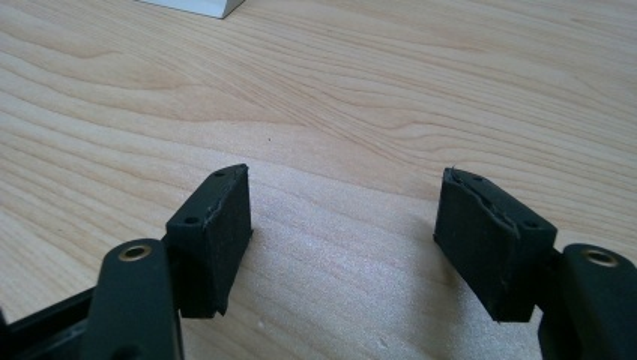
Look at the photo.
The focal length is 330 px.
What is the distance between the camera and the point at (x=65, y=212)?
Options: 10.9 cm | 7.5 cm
10.9 cm
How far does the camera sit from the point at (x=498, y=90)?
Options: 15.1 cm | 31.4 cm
15.1 cm
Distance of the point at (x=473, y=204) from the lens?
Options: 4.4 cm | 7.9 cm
7.9 cm
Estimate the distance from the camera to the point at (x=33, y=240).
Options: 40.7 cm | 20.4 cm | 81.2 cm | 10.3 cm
10.3 cm
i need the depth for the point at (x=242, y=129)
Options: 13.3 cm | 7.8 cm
13.3 cm
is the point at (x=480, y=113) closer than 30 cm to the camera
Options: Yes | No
Yes
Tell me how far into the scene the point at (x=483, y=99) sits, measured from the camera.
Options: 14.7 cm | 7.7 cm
14.7 cm
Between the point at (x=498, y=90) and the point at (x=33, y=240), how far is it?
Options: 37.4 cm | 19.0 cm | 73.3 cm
19.0 cm
